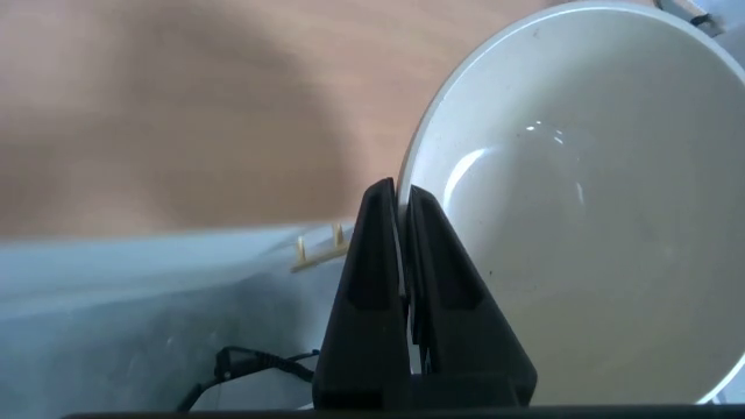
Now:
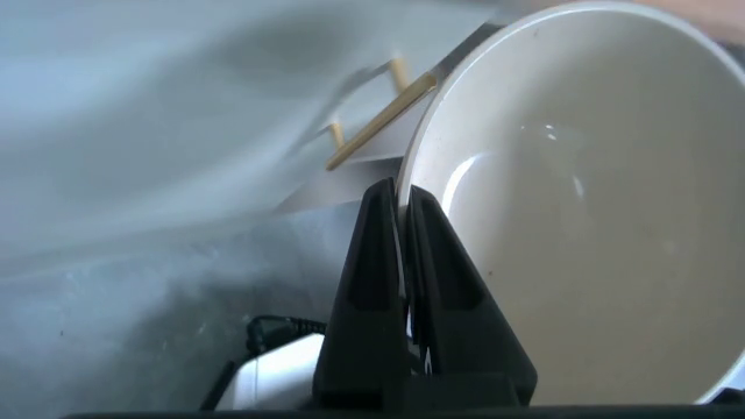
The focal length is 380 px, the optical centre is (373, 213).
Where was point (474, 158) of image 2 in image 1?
moved
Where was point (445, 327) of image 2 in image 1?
on the gripper
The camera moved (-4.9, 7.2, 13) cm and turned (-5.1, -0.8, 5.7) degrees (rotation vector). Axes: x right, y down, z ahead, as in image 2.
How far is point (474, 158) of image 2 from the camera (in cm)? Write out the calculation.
Match in image 1: it moved, so can't triangulate
Depth: about 15.1 cm
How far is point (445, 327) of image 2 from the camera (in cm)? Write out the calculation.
Match in image 1: it moves with the camera, so can't triangulate
Depth: about 7.3 cm
